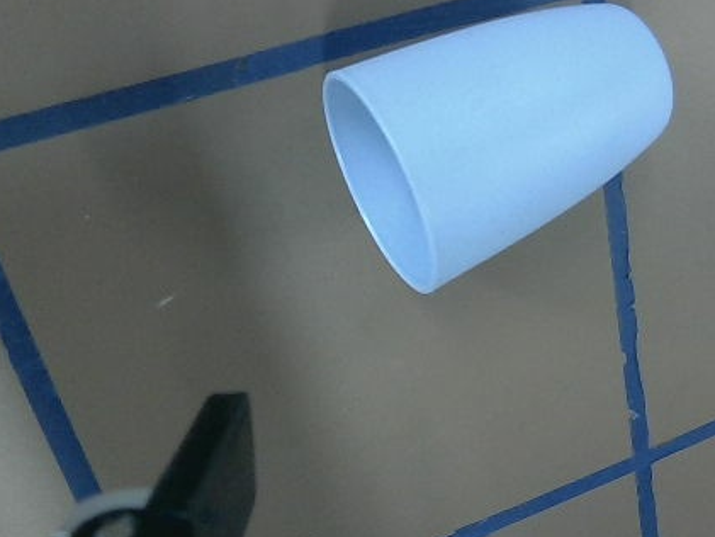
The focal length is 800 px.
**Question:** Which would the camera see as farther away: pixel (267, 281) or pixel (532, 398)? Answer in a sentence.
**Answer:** It would be pixel (532, 398).

